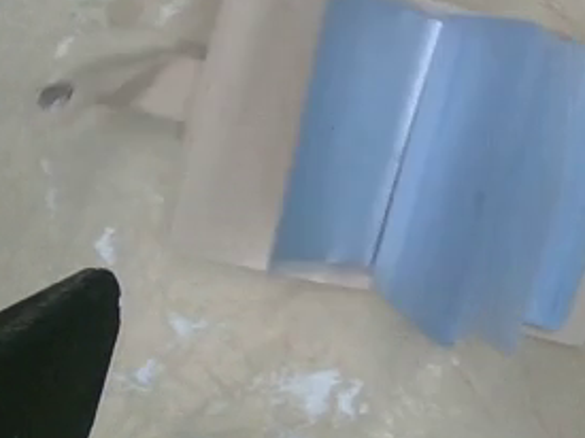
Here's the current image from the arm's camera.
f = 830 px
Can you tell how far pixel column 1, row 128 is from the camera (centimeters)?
29.5
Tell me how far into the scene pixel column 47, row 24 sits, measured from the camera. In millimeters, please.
286
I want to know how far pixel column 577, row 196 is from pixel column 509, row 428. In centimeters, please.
9.2
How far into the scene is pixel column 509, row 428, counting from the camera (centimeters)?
31.1
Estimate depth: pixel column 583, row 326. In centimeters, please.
30.1
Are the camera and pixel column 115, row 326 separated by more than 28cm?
no
